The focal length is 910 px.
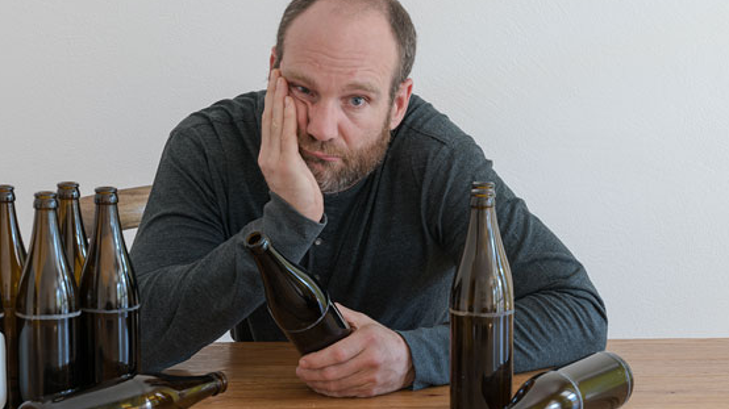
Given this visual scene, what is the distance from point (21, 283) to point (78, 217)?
15 centimetres

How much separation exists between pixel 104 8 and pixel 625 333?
1.60m

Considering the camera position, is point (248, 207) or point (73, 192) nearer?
point (73, 192)

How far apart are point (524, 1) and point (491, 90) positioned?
0.77 ft

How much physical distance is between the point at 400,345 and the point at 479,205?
243mm

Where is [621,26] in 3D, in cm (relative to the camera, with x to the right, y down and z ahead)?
(66, -45, 235)

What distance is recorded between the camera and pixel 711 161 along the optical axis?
243cm

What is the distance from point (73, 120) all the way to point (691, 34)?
1588 millimetres

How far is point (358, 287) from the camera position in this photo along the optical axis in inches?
65.8

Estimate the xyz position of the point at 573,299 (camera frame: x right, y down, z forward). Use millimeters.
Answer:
(315, 143, 1386)

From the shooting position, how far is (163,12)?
2.27 meters

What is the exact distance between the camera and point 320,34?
145 cm

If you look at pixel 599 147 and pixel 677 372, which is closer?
pixel 677 372

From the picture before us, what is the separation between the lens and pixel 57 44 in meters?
2.26

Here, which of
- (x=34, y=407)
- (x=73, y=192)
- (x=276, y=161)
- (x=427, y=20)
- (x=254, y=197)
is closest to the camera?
(x=34, y=407)

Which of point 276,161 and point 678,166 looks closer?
point 276,161

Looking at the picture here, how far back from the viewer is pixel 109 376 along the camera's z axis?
1019mm

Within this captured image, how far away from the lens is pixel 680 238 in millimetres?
2453

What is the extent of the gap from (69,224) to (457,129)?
2.66 ft

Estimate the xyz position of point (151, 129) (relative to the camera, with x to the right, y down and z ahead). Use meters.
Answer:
(-0.53, -0.19, 2.30)

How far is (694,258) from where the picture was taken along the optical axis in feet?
8.10

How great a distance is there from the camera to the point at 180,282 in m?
1.33

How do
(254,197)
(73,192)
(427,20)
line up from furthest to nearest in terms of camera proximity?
(427,20) → (254,197) → (73,192)
